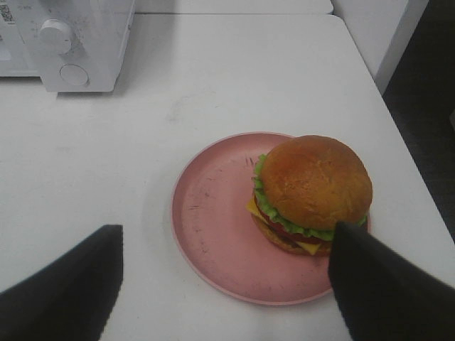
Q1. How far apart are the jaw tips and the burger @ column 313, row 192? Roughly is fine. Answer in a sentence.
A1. The burger @ column 313, row 192 lies roughly 8 inches from the fingertips.

